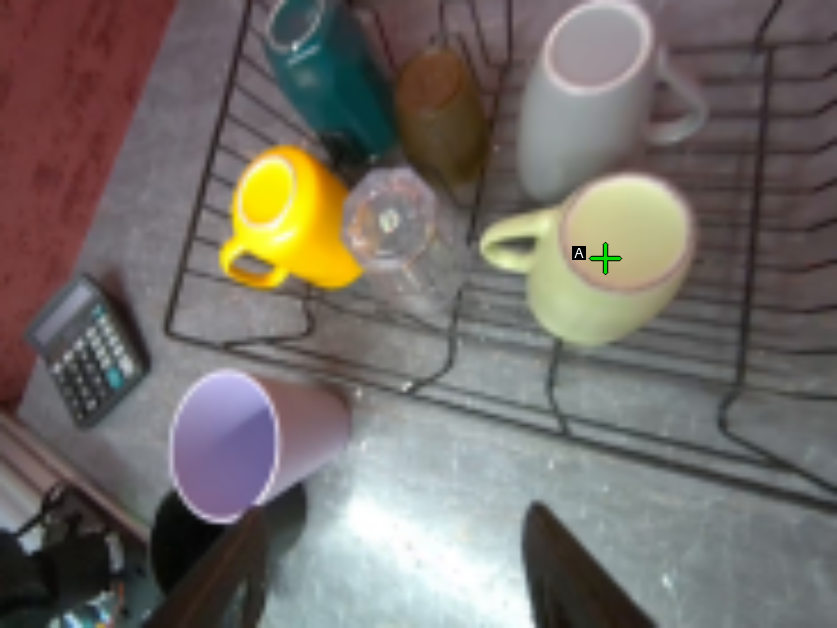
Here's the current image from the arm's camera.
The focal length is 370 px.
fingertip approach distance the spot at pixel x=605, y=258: 11.0 cm
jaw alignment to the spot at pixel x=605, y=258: right by 10.2 cm / up by 3.2 cm
